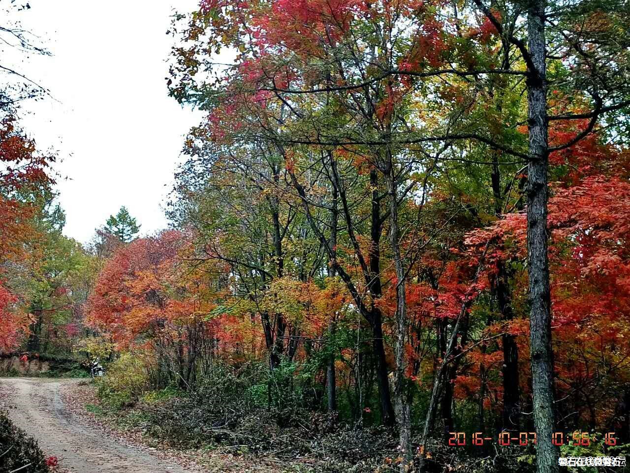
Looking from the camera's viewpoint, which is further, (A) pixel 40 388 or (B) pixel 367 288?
(A) pixel 40 388

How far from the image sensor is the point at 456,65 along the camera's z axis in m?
9.34

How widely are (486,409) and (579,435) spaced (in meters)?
8.93

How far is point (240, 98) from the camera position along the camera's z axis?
9258 mm

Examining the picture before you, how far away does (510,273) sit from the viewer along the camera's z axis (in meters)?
10.8

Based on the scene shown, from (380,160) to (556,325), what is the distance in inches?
175

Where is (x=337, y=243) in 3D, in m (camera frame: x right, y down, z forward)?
(0.79, 0.23, 16.33)

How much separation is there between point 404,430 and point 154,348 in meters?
13.8

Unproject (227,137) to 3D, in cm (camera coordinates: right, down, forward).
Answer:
(-146, -165, 795)

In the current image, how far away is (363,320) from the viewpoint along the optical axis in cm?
1291

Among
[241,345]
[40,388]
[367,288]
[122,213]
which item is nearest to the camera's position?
[367,288]

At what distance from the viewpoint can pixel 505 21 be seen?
5496mm

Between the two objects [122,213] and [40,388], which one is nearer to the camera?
[40,388]

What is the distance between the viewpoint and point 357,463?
9.24 meters

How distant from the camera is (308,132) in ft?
29.0

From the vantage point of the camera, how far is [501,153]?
8.27 meters

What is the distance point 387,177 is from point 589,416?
8.34 m

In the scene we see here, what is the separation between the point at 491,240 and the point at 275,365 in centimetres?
835

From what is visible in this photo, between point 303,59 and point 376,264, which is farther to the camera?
point 376,264

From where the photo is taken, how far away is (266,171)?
17.3 meters

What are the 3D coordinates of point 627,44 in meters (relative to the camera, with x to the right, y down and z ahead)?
(3.35, -2.06, 5.08)

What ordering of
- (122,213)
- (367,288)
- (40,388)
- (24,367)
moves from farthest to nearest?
1. (122,213)
2. (24,367)
3. (40,388)
4. (367,288)

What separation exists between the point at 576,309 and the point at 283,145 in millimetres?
6122
